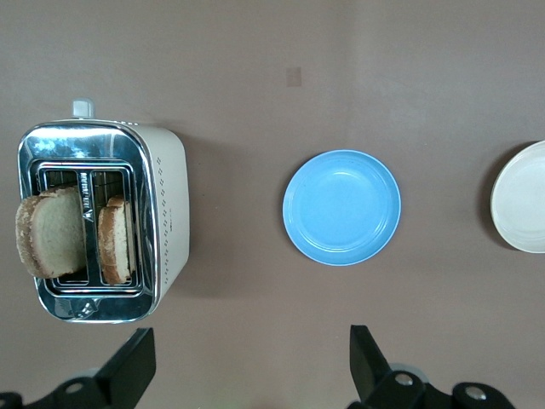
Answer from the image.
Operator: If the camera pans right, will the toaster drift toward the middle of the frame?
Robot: No.
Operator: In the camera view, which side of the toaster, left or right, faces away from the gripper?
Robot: Left.
